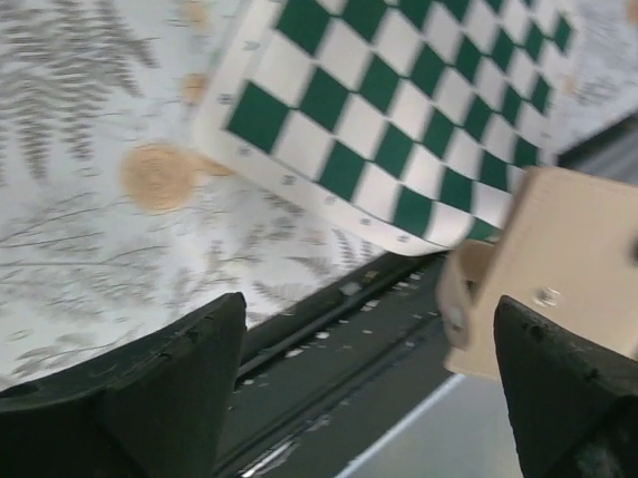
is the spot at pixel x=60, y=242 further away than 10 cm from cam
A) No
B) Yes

B) Yes

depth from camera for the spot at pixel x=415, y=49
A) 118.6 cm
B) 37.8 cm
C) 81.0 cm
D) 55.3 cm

B) 37.8 cm

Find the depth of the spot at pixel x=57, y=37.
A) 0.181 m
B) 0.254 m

B) 0.254 m

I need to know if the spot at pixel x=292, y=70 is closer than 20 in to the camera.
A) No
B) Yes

B) Yes

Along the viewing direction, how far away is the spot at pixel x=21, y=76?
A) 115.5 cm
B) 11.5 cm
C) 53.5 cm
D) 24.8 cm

D) 24.8 cm

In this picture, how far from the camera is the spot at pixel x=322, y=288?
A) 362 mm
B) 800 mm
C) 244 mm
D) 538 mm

A) 362 mm

